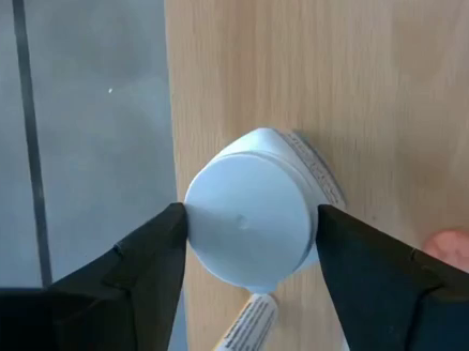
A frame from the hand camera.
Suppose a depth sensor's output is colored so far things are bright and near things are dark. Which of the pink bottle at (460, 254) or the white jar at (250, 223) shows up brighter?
The pink bottle
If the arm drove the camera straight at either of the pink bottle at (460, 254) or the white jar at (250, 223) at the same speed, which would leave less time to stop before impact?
The white jar
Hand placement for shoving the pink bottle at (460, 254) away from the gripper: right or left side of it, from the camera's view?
Left
